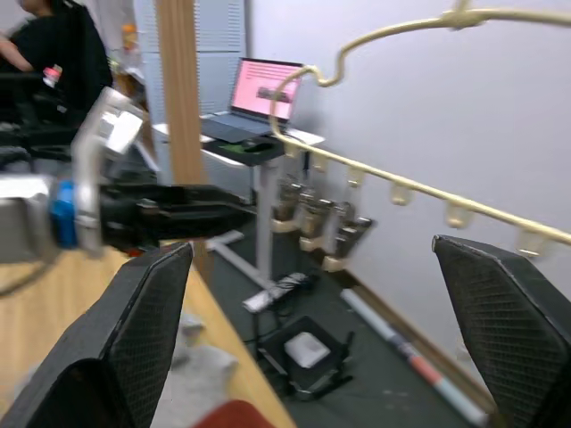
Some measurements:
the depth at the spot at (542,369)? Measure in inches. 2.5 inches
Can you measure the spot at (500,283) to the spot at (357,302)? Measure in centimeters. 131.1 centimeters
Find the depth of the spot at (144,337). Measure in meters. 0.070 meters
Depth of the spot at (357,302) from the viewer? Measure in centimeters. 132.6 centimeters
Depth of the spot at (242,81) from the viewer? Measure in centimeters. 135.3 centimeters
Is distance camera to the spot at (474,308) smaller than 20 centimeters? yes
